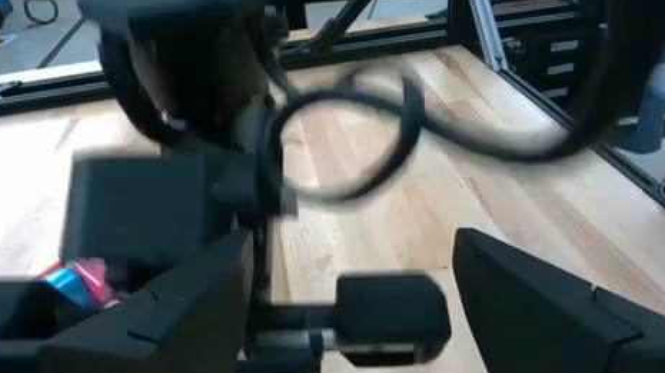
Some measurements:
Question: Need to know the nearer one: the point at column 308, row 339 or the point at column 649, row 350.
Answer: The point at column 649, row 350.

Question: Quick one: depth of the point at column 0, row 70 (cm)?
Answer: 315.1 centimeters.

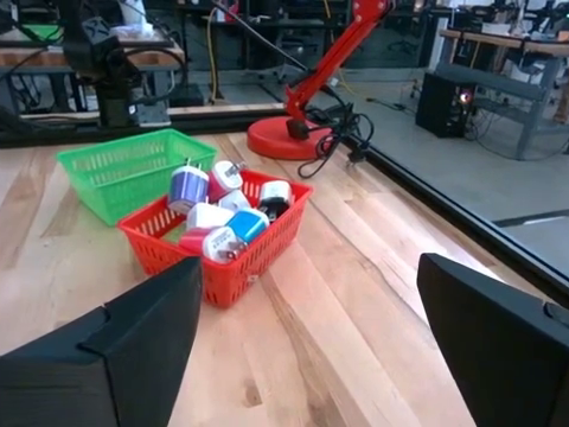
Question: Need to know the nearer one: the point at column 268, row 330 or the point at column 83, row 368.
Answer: The point at column 83, row 368.

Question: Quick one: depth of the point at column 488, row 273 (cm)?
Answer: 37.1 centimeters.

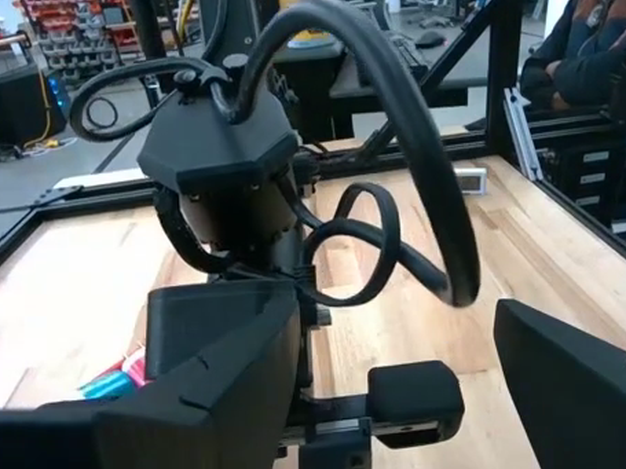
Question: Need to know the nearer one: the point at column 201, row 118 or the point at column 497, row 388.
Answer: The point at column 201, row 118.

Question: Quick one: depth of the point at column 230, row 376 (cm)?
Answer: 6.8 centimeters.

